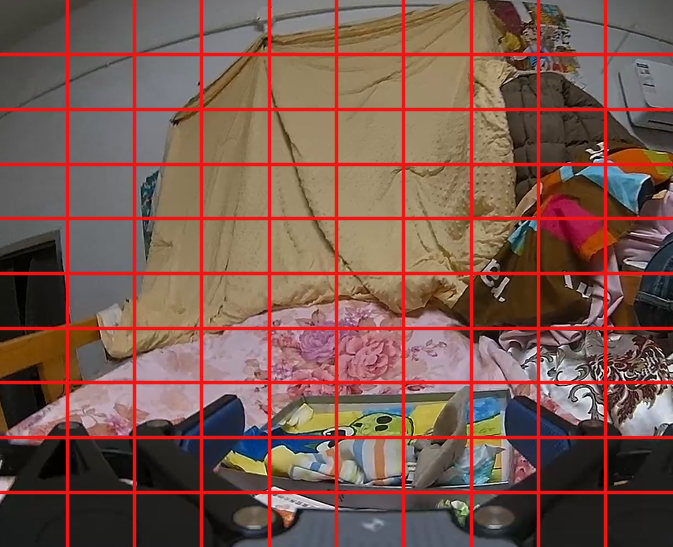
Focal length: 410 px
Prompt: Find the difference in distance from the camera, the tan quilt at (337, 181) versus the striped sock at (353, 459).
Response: 32.8 inches

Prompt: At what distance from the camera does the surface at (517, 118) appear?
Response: 36.3 inches

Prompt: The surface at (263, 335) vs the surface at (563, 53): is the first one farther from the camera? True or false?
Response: false

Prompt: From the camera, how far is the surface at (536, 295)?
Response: 26.8 inches

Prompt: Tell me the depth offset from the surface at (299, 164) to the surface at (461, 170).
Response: -9.4 inches

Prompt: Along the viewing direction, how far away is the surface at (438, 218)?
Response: 44.5 inches

